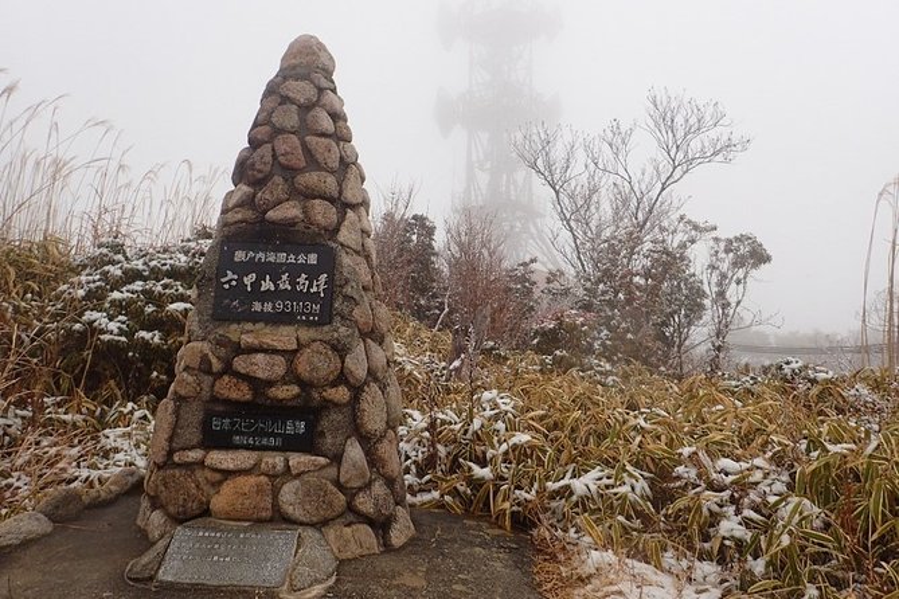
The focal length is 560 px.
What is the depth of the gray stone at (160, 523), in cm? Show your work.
Edge pixels: (146, 537), (173, 520)
Real size ≈ 14.3 cm
Apparent size = √((173 − 146)² + (537 − 520)²) = 32 px
Depth = focal length × real size ÷ apparent size = 560 × 14.3 ÷ 32 = 250.2 cm
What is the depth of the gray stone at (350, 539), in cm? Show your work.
Edge pixels: (326, 541), (378, 541)
Real size ≈ 23.4 cm
Apparent size = 378 − 326 = 52 px
Depth = focal length × real size ÷ apparent size = 560 × 23.4 ÷ 52 = 252.0 cm
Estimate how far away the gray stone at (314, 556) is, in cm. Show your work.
Edge pixels: (307, 527), (307, 589)
Real size ≈ 26.1 cm
Apparent size = 589 − 527 = 62 px
Depth = focal length × real size ÷ apparent size = 560 × 26.1 ÷ 62 = 235.7 cm
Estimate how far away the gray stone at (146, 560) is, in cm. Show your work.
Edge pixels: (124, 576), (170, 541)
Real size ≈ 24.2 cm
Apparent size = √((170 − 124)² + (576 − 541)²) = 58 px
Depth = focal length × real size ÷ apparent size = 560 × 24.2 ÷ 58 = 233.7 cm
